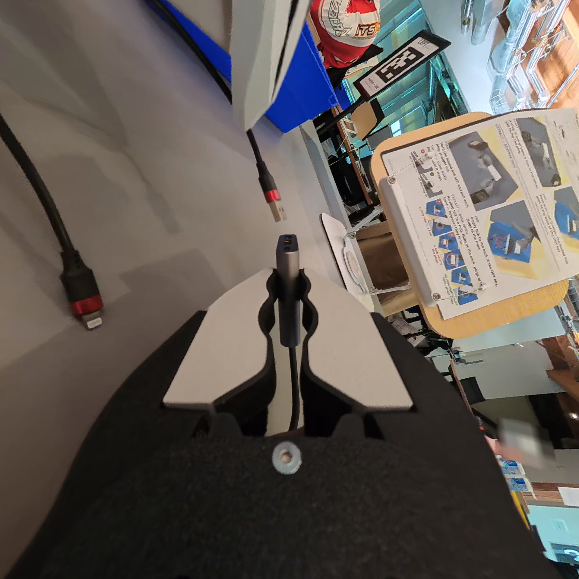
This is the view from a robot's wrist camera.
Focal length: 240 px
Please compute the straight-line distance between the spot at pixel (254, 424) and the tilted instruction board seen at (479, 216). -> 448 mm.
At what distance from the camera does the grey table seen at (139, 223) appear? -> 143 mm.
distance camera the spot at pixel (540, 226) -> 388 mm.
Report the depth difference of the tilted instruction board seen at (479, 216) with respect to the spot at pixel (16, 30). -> 267 mm.
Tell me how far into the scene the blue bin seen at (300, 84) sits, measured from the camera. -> 348 mm.
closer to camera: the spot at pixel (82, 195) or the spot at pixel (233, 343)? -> The spot at pixel (233, 343).
